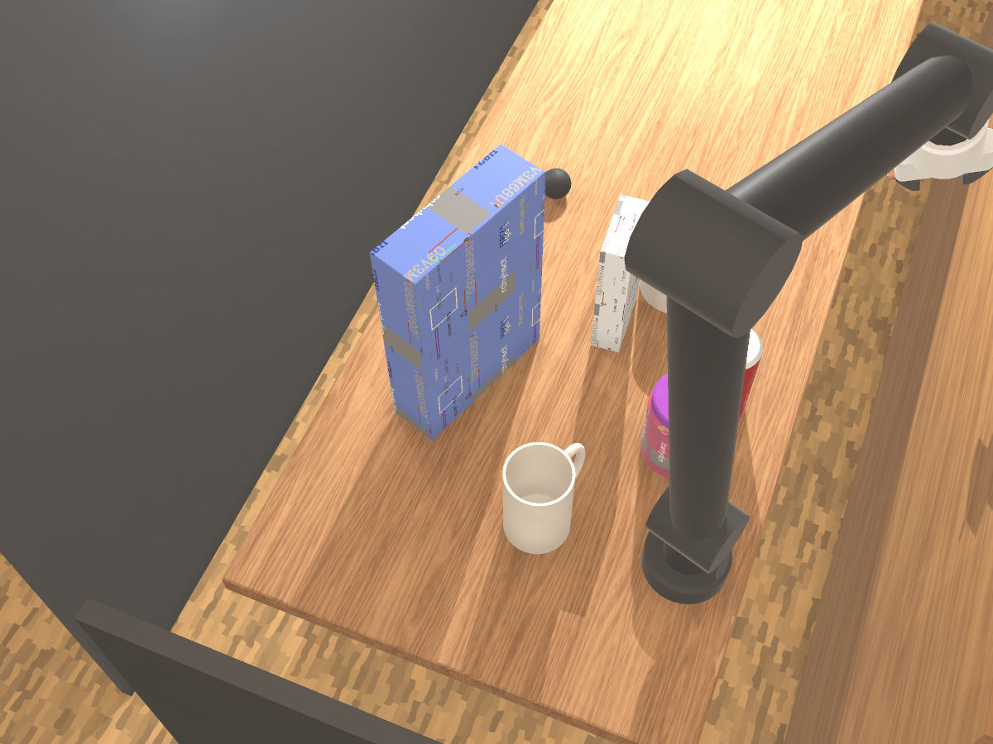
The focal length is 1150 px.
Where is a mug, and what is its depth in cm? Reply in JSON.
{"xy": [539, 484], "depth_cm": 124.5}
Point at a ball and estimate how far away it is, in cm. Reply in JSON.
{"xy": [557, 183], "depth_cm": 147.6}
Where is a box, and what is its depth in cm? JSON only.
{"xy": [616, 279], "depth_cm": 126.0}
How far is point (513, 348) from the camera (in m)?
1.336
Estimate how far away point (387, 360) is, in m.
1.237
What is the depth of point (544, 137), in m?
1.569
